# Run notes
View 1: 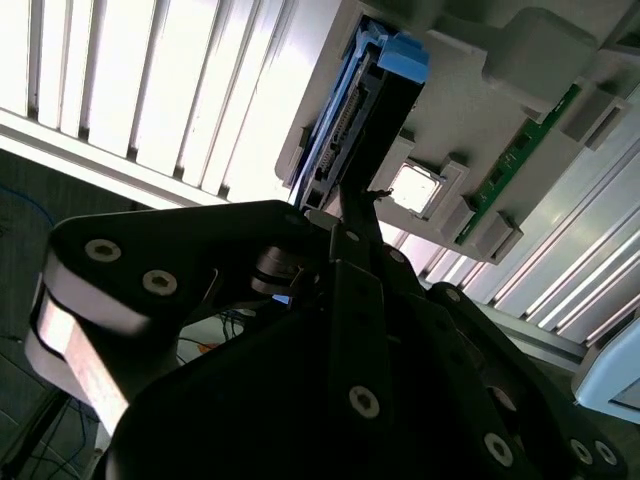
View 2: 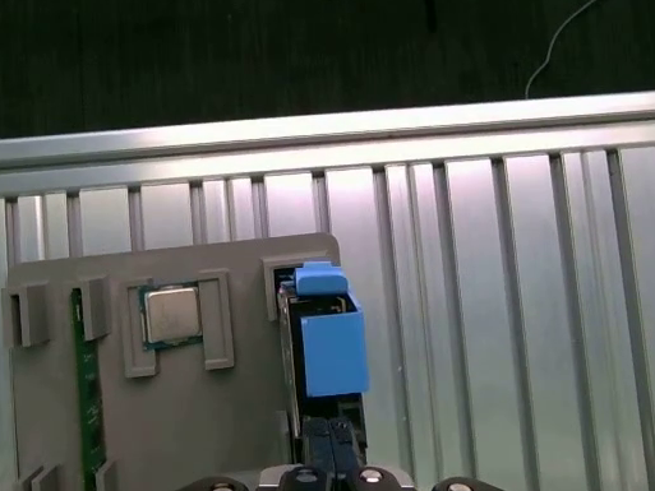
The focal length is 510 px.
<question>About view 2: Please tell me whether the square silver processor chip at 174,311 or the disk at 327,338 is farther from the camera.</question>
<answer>the square silver processor chip</answer>
